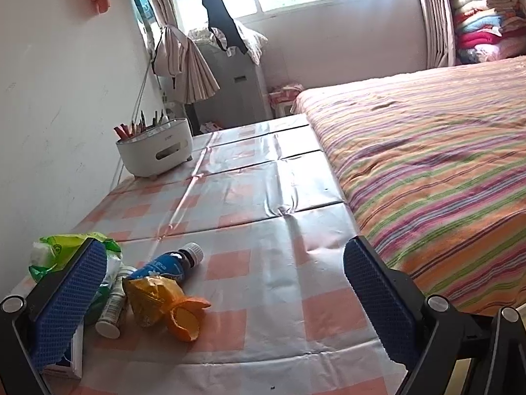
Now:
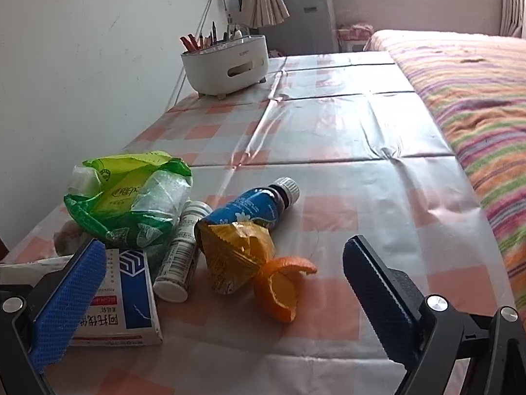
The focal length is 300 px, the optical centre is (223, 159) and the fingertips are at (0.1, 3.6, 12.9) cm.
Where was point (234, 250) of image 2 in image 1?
[147, 295]
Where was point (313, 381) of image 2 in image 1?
[210, 379]
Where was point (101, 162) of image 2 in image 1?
[54, 239]
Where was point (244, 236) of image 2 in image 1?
[153, 285]
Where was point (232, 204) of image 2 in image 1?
[147, 265]
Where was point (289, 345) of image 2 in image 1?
[193, 357]
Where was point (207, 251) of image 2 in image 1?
[130, 298]
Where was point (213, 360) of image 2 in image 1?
[141, 371]
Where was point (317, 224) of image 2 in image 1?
[217, 274]
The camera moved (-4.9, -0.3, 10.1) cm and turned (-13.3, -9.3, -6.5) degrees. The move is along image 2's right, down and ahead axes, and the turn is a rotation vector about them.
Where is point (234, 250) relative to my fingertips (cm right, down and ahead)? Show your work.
In image 1: (147, 295)
Lens distortion: too large to triangulate
Depth: about 19.5 cm
Right of the camera: about 0.7 cm
Down from the camera: about 6.1 cm
Offset = (right, down, depth) - fingertips = (0.7, 6.1, 19.5) - (0.1, 3.6, 12.9) = (0.6, 2.5, 6.6) cm
Is that point where the fingertips would close? no
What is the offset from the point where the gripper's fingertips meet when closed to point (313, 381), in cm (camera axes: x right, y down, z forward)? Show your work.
In image 1: (210, 379)
Lens distortion: noticeable, but triangulation still works here
Corrected for the turn = (210, 379) rotated by (13.3, 9.3, 6.5) degrees = (239, 286)
Disparity in y = 286 - 381 = -95 px
Pixels from centre = 286 - 159 = 127 px
Depth = (focal length * move down - pixels from centre * move ahead) / disparity = (300 * (-0.3) - 127 * 10.1) / (-95) = (-90 - 1282.7) / (-95) = -1372.7 / (-95) = 14.4 cm
Right of the camera: about 5.6 cm
Down from the camera: about 13.9 cm
Offset = (right, down, depth) - fingertips = (5.6, 13.9, 14.4) - (0.1, 3.6, 12.9) = (5.5, 10.3, 1.5) cm
Is that point where the fingertips would close? no
